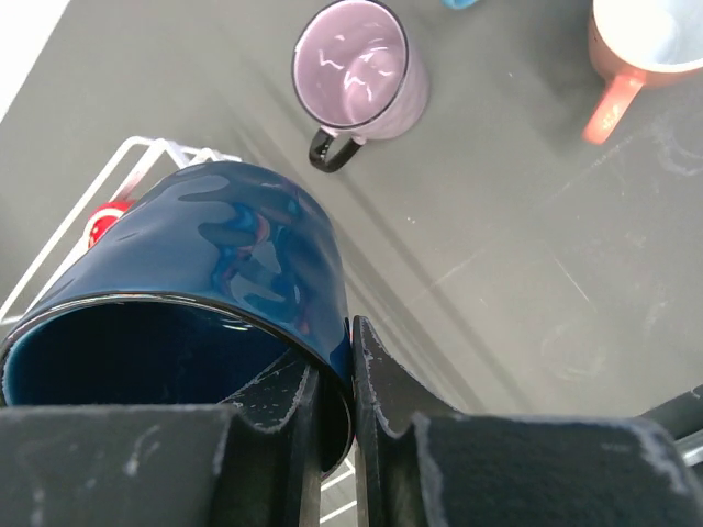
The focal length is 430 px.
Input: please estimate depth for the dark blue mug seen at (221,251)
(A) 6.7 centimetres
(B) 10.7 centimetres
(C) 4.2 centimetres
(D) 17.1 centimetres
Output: B
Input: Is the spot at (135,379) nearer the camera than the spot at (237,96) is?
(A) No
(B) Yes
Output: B
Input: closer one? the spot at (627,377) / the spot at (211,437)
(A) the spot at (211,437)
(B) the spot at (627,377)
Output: A
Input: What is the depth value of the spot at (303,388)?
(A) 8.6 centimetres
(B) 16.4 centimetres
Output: A
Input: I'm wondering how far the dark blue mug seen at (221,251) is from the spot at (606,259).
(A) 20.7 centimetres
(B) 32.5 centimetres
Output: B
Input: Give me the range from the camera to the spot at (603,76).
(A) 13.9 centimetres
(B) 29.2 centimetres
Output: B
